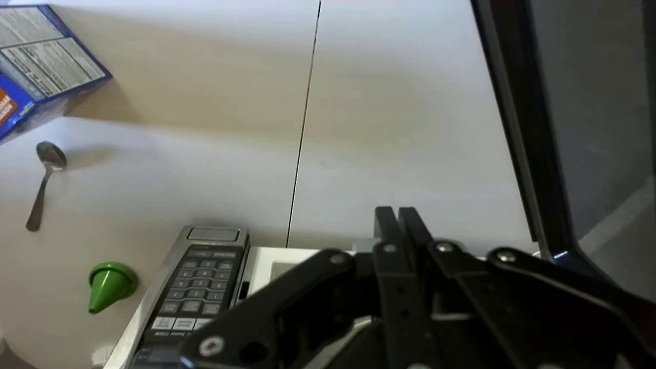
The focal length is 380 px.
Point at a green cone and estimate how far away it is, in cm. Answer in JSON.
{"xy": [112, 284], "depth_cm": 56.7}
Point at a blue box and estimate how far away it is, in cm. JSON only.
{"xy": [51, 66], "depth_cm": 36.9}
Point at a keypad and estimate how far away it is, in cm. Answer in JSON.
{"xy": [197, 286], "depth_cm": 41.8}
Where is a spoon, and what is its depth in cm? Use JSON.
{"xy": [51, 157], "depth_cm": 49.3}
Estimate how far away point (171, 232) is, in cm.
55.8
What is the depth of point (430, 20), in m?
0.438
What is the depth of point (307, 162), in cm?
51.5
